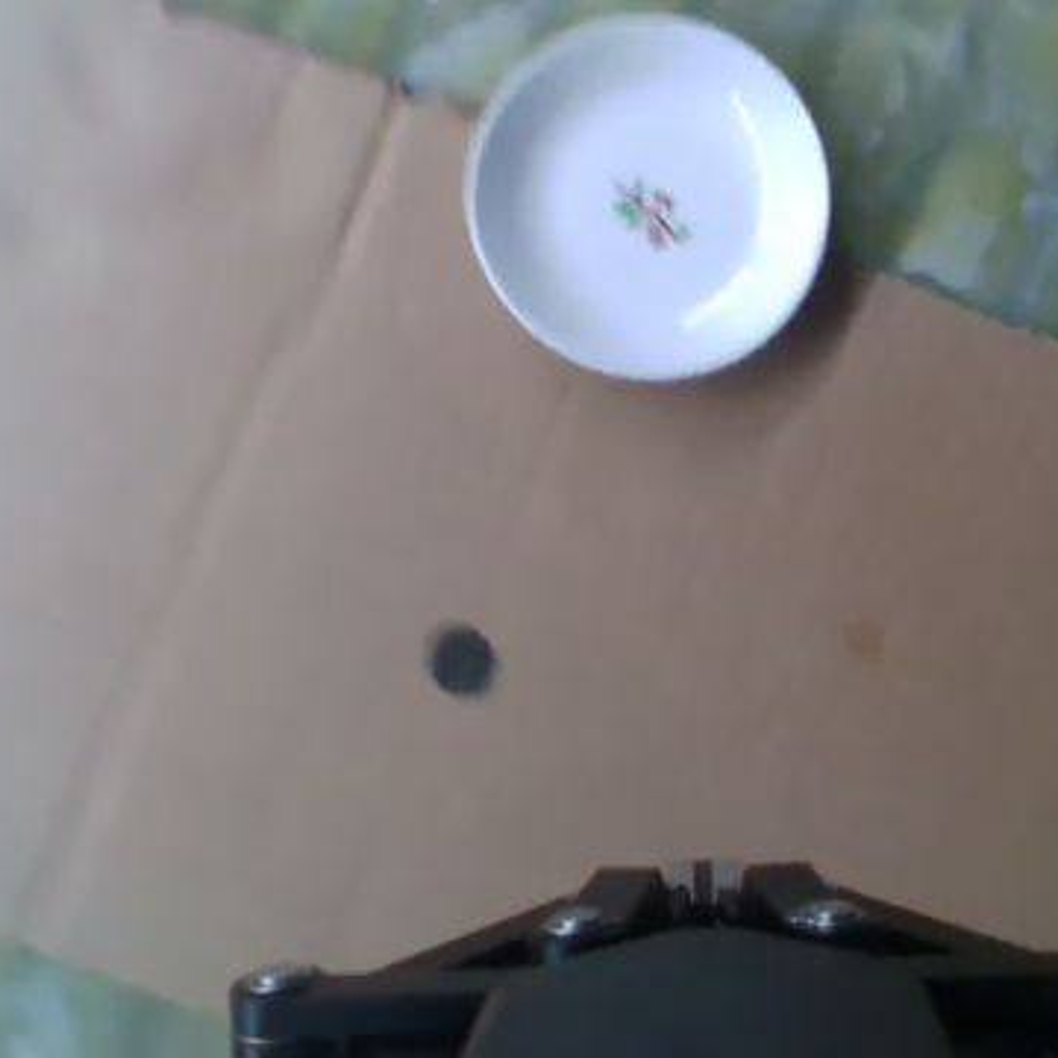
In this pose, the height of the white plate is 0.021 m.
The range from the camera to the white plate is 0.378 m.
